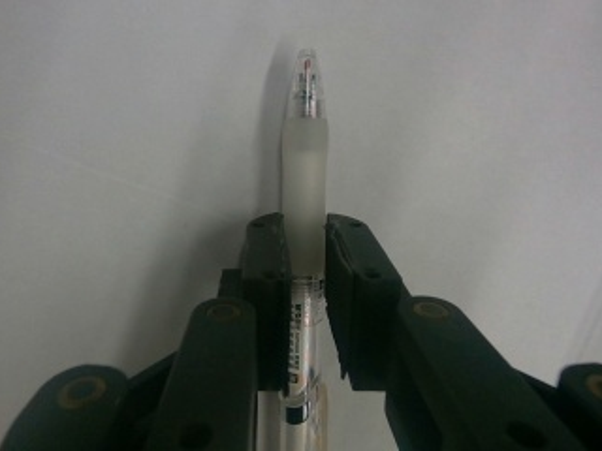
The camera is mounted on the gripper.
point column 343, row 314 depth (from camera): 3.2 in.
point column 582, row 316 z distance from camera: 6.2 in.
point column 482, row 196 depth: 5.3 in.
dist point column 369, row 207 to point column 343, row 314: 1.8 in.
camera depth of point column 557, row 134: 5.5 in.
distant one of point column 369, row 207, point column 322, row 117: Point column 369, row 207.
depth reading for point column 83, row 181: 3.7 in.
